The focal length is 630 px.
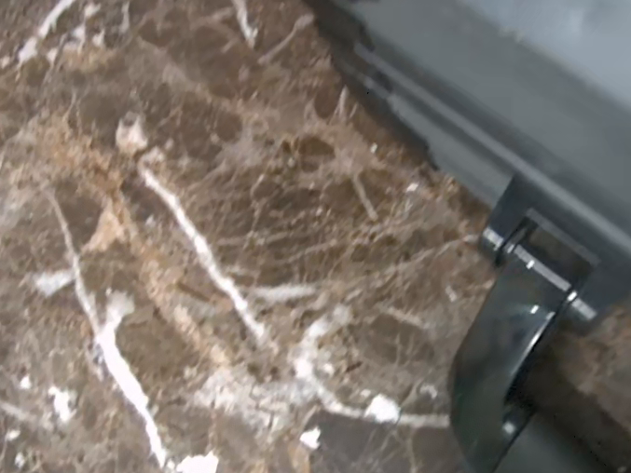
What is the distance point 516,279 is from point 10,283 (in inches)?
7.29

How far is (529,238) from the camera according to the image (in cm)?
14.4

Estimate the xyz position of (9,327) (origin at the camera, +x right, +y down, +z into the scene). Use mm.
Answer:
(-101, 30, 243)

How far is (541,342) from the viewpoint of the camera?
144 millimetres

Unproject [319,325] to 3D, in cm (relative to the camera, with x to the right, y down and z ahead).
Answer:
(0.3, 2.7, 20.2)

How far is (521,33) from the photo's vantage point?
103 millimetres

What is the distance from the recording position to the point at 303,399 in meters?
0.195

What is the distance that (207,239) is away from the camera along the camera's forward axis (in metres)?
0.227

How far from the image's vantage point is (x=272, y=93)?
9.49 inches

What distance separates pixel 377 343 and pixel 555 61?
111 mm

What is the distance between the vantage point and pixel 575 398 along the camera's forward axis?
0.166 meters

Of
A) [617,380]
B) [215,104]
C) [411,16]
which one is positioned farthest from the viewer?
[215,104]

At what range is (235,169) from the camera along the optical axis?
0.768 feet

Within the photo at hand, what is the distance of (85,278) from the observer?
0.239 meters

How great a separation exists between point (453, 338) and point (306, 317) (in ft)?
0.158

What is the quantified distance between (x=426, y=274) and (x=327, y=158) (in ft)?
0.179

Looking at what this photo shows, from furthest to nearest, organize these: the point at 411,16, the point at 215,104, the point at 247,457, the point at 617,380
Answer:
the point at 215,104, the point at 247,457, the point at 617,380, the point at 411,16

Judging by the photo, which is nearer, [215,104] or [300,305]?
[300,305]

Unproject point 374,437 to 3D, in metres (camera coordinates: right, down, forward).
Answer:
(0.019, 0.055, 0.183)

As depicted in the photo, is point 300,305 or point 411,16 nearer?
point 411,16

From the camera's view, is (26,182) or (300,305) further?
(26,182)

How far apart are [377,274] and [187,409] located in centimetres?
7.2

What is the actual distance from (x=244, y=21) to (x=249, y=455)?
0.503ft
